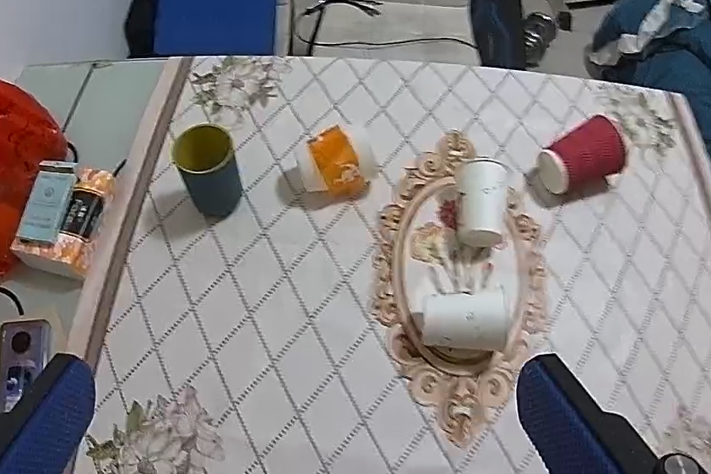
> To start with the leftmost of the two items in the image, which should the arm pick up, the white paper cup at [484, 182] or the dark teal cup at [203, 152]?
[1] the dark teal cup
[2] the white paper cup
1
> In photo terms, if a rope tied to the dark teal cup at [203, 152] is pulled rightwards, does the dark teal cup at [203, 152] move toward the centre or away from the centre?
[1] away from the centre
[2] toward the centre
2
